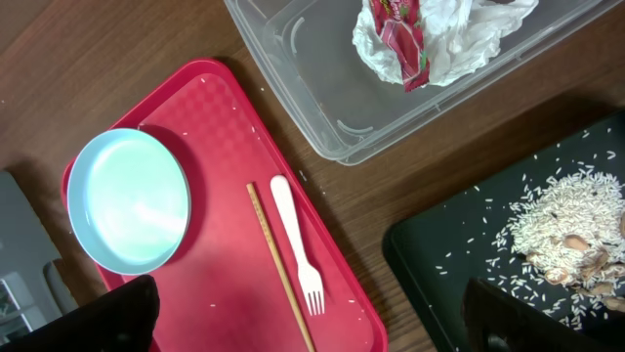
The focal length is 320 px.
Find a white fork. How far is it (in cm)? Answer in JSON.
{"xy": [311, 284], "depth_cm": 35.7}
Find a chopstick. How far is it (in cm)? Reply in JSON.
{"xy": [250, 185], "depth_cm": 37.2}
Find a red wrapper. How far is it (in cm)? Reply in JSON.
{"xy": [395, 24], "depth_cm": 29.5}
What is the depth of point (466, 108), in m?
0.321
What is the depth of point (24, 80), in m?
0.459
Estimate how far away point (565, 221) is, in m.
0.300
